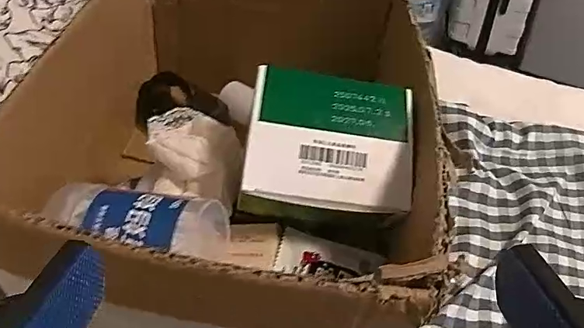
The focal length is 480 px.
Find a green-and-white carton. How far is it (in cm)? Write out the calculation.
Location: (327, 151)
Edges: (248, 137), (412, 161)
Size in pixels = sqrt((412 - 248)**2 + (161 - 137)**2) = 166 px
Actual size ~ 8.7 cm
Depth = focal length * actual size / size in pixels = 480 * 8.7 / 166 = 25.2 cm
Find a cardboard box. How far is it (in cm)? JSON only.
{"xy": [206, 18], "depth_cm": 40.2}
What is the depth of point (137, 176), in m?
0.369
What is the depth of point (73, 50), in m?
0.280
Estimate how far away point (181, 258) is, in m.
0.162
